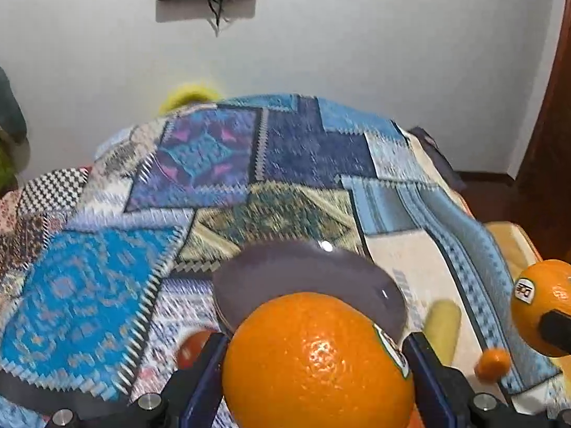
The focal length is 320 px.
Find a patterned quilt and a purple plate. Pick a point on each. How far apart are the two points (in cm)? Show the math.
Patterned quilt: at (101, 258), depth ~ 33.6 cm
Purple plate: at (264, 273), depth ~ 34.4 cm
Difference in the image plane ~ 21.3 cm
Depth difference = 34.4 - 33.6 = 0.8 cm
Distance = sqrt(difference in the image plane**2 + depth difference**2) = sqrt(21.3**2 + 0.8**2) = 21.3 cm
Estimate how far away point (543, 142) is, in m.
1.707
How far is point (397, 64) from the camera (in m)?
1.367
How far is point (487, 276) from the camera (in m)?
0.359
